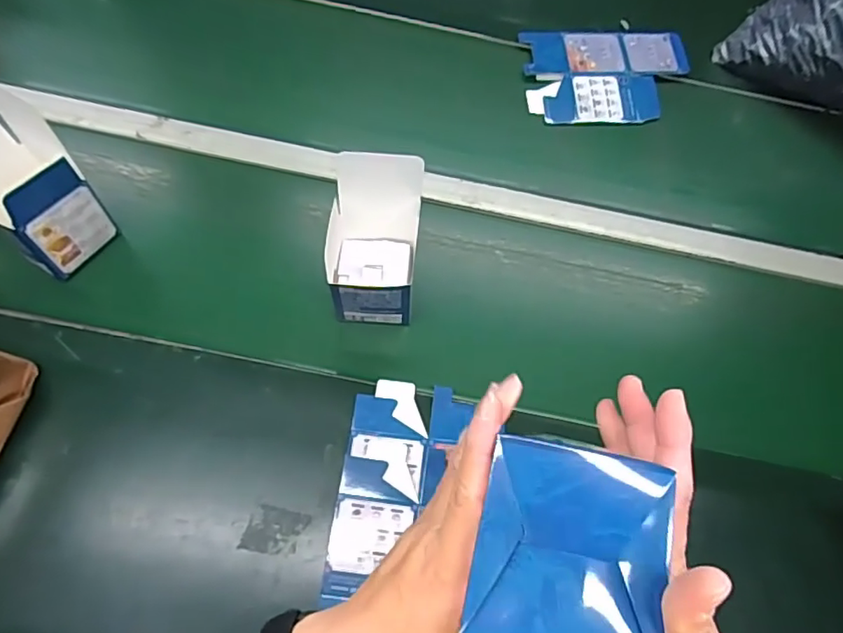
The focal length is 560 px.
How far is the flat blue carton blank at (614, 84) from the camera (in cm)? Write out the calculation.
Opposite edges: (524, 71), (689, 68)
Actual size ≈ 23.4 cm
Apparent size = √((689 - 524)² + (71 - 68)²) = 165 px
Distance = focal length · actual size / apparent size = 560 · 23.4 / 165 = 79.4 cm
